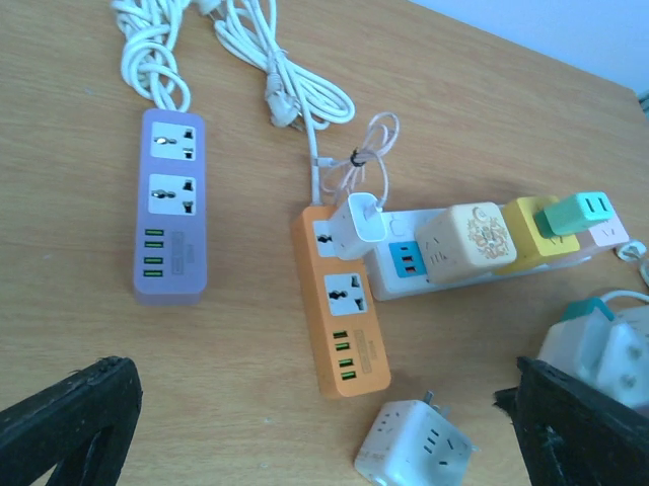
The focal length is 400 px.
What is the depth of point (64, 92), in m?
0.331
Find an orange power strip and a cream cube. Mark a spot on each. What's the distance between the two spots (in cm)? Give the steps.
Orange power strip: at (352, 369), depth ≈ 30.1 cm
Cream cube: at (464, 243), depth ≈ 31.8 cm
Difference across the image ≈ 13.2 cm
Depth difference = 31.8 − 30.1 = 1.7 cm
Total distance = √(difference across the image² + depth difference²) = √(13.2² + 1.7²) = 13.3 cm
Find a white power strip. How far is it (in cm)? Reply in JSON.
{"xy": [395, 278], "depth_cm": 34.9}
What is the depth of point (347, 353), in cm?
30.4
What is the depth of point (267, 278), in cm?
33.6
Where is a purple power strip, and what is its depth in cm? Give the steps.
Location: (169, 267)
Edge pixels: (138, 207), (205, 207)
Size in the image = 205 − 138 = 67 px
True size ≈ 4.7 cm
Distance from the camera = focal length × true size ÷ size in the image = 400 × 4.7 ÷ 67 = 28.1 cm
